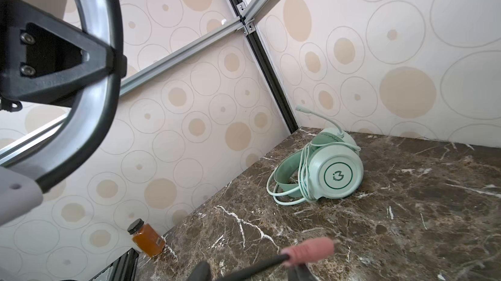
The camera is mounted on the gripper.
- Okay, and how long is the small amber jar, in millimeters? Reply in plain English.
- Approximately 113 millimetres.
- Which one is closer to the lens, the small amber jar or the mint headset, in this image? Reply in plain English.
- The mint headset, by the look of it.
